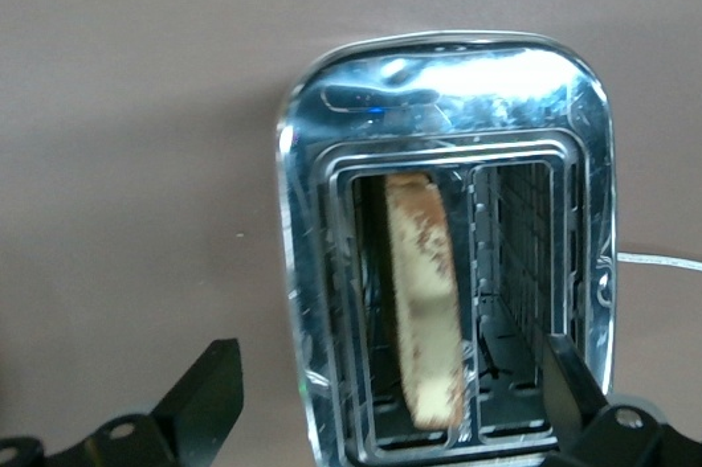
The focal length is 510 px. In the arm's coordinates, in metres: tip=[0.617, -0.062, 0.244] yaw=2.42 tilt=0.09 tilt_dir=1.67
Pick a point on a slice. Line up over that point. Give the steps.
Slice: at (421, 253)
Going straight down, the gripper lands at: (391, 269)
Offset right in the picture ~ 0.013 m
Offset up in the picture ~ 0.009 m
Picture right, in the arm's axes = (cos(yaw), sin(yaw)) = (cos(2.42), sin(2.42)) = (-0.751, 0.661)
Picture up, in the arm's axes = (-sin(yaw), cos(yaw)) = (-0.661, -0.751)
Move = offset right * picture right + offset up * picture up = 0.013 * (-0.751, 0.661) + 0.009 * (-0.661, -0.751) = (-0.016, 0.002) m
Goal = tip + move = (0.617, -0.062) + (-0.016, 0.002) = (0.601, -0.060) m
Distance to move = sqrt((-0.016)**2 + 0.002**2) = 0.016 m
Lined up before the move (within 0.02 m)? 0.016 < 0.02, so yes
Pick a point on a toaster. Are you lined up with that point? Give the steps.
Toaster: at (496, 117)
Going straight down, the gripper lands at: (391, 269)
Offset right in the picture ~ 0.047 m
Offset up in the picture ~ 0.066 m
Picture right, in the arm's axes = (cos(yaw), sin(yaw)) = (cos(2.42), sin(2.42)) = (-0.751, 0.661)
Picture up, in the arm's axes = (-sin(yaw), cos(yaw)) = (-0.661, -0.751)
Move = offset right * picture right + offset up * picture up = 0.047 * (-0.751, 0.661) + 0.066 * (-0.661, -0.751) = (-0.079, -0.018) m
Goal = tip + move = (0.617, -0.062) + (-0.079, -0.018) = (0.538, -0.080) m
Distance to move = sqrt((-0.079)**2 + (-0.018)**2) = 0.081 m
Lined up (within 0.02 m)? 0.081 >= 0.02, so no
